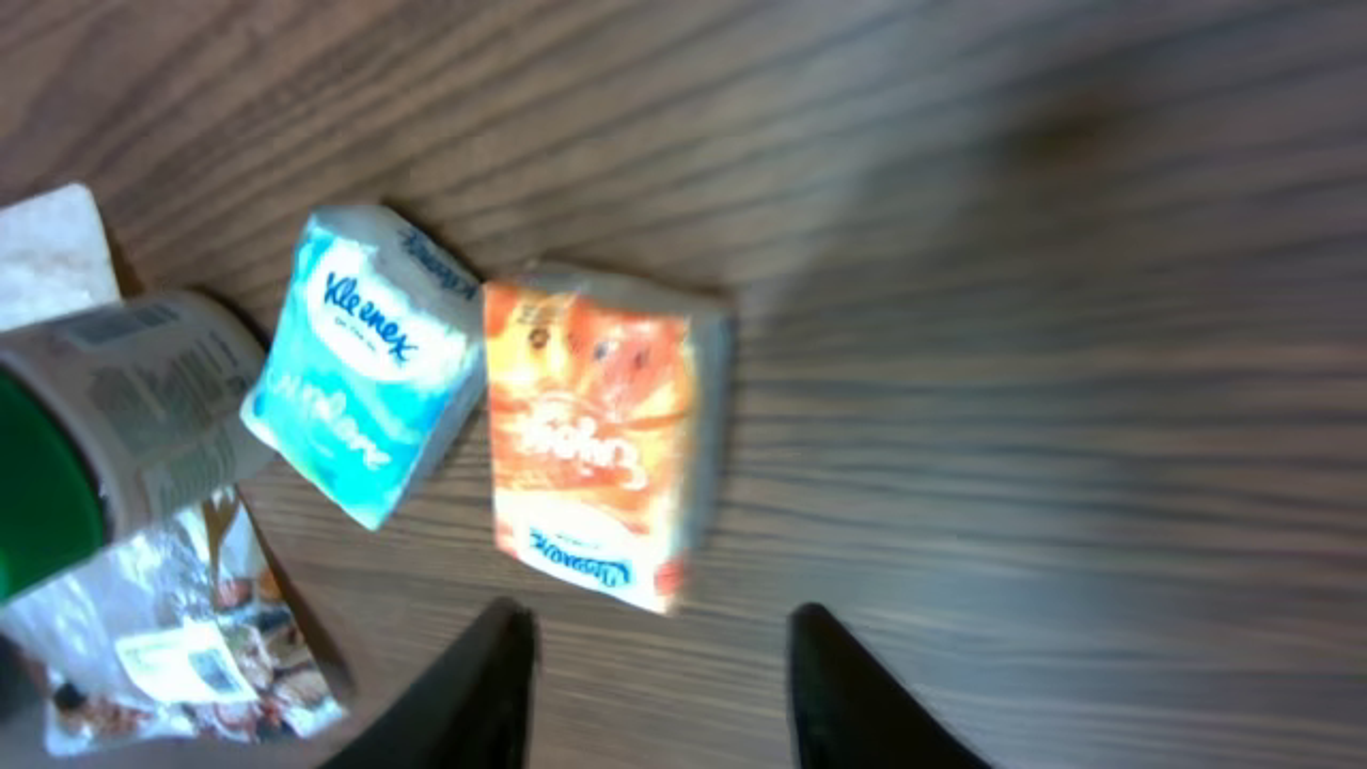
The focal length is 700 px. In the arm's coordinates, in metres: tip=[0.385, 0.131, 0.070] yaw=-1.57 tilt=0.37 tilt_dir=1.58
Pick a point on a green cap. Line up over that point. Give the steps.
Green cap: pixel (50, 503)
Spot straight below the gripper: (800, 404)
Gap right in the picture ≈ -0.168 m
Gap up in the picture ≈ -0.026 m
Picture right, in the arm's axes = (cos(yaw), sin(yaw)) = (cos(-1.57), sin(-1.57)) = (0.001, -1.000)
Picture up, in the arm's axes = (-sin(yaw), cos(yaw)) = (1.000, 0.001)
Move = gap right × picture right + gap up × picture up = -0.168 × (0.001, -1.000) + (-0.026) × (1.000, 0.001) = (-0.026, 0.168) m
Goal = tip + move = (0.385, 0.131) + (-0.026, 0.168) = (0.359, 0.299) m
Distance to move = √((-0.026)² + 0.168²) = 0.170 m
Already lined up (within 0.02 m)? 0.170 ≥ 0.02, so no
